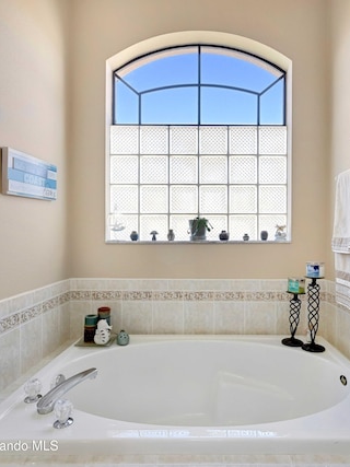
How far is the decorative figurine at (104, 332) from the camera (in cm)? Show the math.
Opposite edges: (105, 319), (100, 345)
Real span ≈ 16.7 cm
Apparent span = √((105 − 100)² + (345 − 319)²) = 26 px
Focal length ≈ 300 px
Depth = focal length × real span / apparent span = 300 × 16.7 / 26 = 192.7 cm
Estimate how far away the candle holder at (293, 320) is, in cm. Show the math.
Opposite edges: (292, 293), (292, 347)
Real span ≈ 36.1 cm
Apparent span = 347 − 293 = 54 px
Depth = focal length × real span / apparent span = 300 × 36.1 / 54 = 200.6 cm
